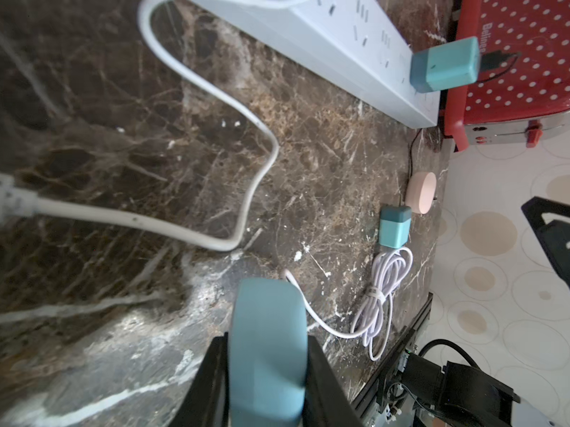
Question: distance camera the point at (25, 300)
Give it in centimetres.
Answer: 7.2 centimeters.

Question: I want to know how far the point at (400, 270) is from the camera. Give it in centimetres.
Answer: 32.6 centimeters.

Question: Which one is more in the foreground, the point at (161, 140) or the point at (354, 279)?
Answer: The point at (161, 140).

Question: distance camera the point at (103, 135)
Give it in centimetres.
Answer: 8.3 centimeters.

